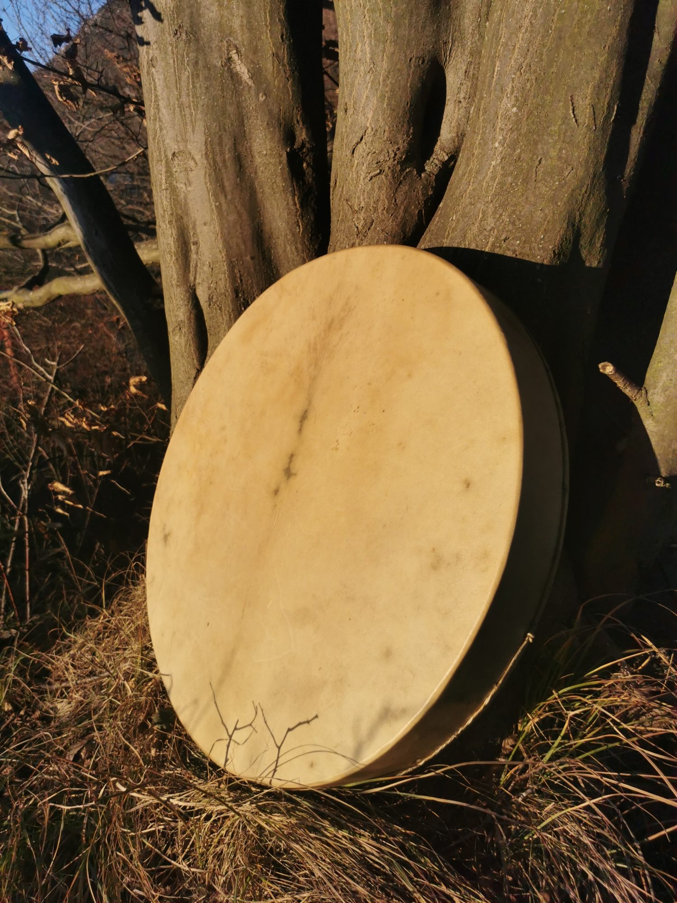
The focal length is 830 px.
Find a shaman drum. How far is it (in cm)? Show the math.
Position in the image: (354, 521)
Opposite edges: (273, 783), (431, 254)
Apparent size = sqrt((431 - 273)**2 + (783 - 254)**2) = 552 px
True size ~ 48.0 cm
Depth = focal length * true size / apparent size = 830 * 48.0 / 552 = 72.2 cm
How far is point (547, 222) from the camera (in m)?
0.779
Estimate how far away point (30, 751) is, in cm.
103.2
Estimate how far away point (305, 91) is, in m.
0.982
